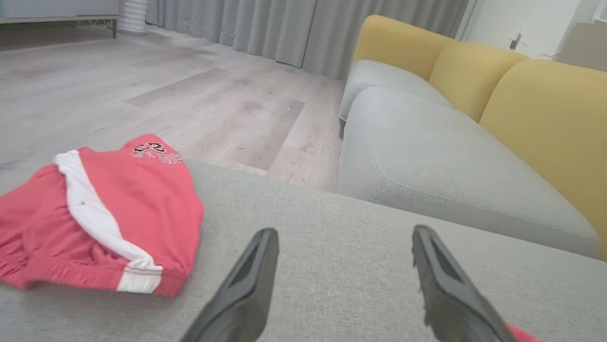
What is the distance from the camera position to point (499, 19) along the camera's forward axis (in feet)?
8.256

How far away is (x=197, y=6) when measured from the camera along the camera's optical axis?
12.357ft

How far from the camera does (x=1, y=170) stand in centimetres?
100.3

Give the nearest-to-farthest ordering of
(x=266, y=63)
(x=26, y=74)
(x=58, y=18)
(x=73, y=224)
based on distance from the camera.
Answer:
(x=73, y=224), (x=26, y=74), (x=58, y=18), (x=266, y=63)

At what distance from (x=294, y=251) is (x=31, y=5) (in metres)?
2.385

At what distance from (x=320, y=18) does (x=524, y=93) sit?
2.749 m

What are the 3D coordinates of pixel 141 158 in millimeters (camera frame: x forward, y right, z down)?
(395, -174, -12)

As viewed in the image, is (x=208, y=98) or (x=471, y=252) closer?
(x=471, y=252)

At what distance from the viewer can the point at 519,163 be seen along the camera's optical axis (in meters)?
0.961

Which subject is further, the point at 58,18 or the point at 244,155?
the point at 58,18

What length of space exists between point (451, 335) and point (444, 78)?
254.9 cm

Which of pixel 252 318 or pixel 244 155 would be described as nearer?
pixel 252 318

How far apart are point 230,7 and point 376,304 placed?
155.33 inches

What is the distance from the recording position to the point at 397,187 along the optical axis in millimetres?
679

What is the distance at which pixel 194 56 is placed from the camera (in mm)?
2988

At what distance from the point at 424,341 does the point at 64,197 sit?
340 mm

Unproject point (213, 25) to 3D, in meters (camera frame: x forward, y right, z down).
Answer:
(3.817, -0.914, -1.482)

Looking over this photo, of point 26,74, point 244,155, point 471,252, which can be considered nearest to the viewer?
point 471,252

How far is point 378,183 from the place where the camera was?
704mm

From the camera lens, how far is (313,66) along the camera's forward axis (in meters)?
3.848

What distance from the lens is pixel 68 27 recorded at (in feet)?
9.155

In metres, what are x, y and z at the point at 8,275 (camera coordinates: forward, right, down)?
(0.252, -0.208, 0.073)

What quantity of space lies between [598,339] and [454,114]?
1.234 metres
